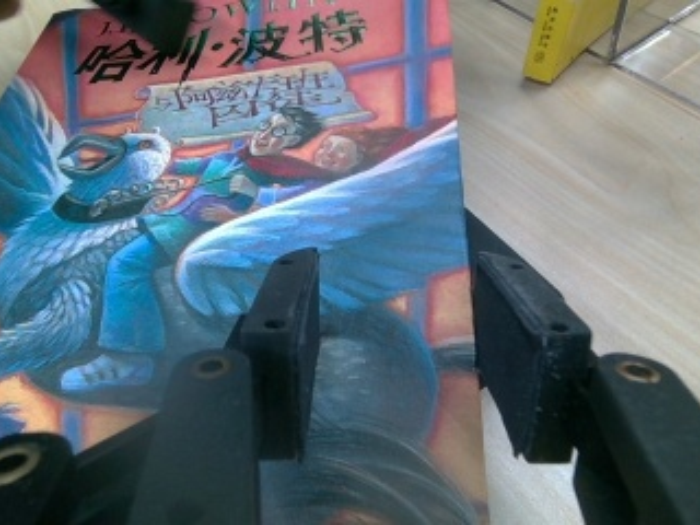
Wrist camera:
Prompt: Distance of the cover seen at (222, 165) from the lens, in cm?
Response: 13.3 centimeters.

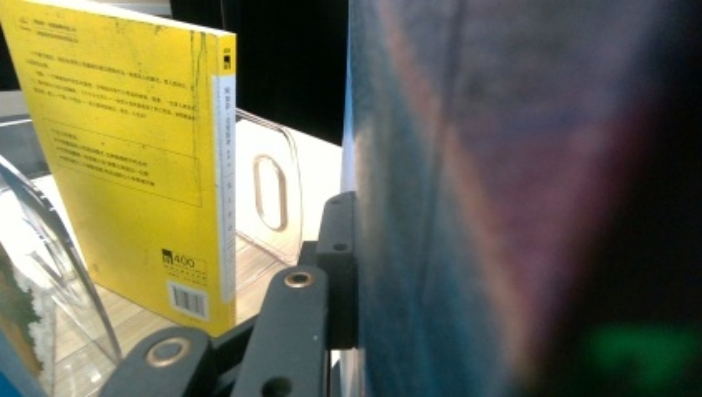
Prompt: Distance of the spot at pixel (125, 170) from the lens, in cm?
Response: 23.3 centimeters.

